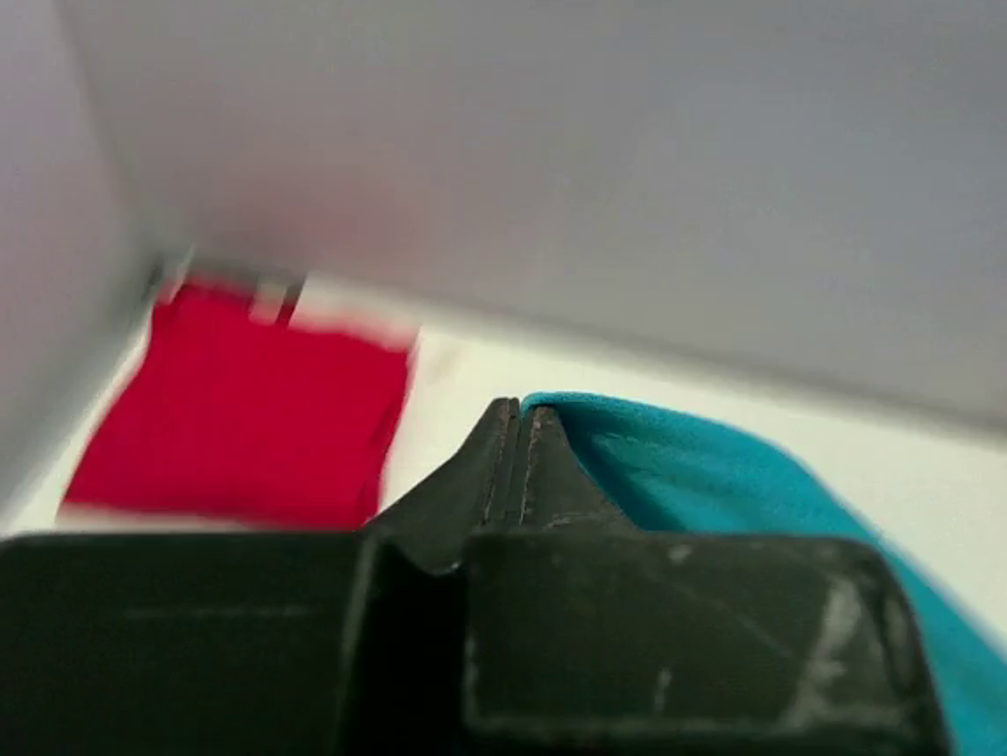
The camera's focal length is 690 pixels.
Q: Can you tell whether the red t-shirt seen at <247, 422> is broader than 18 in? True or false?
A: False
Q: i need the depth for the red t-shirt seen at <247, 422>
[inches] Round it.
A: 22
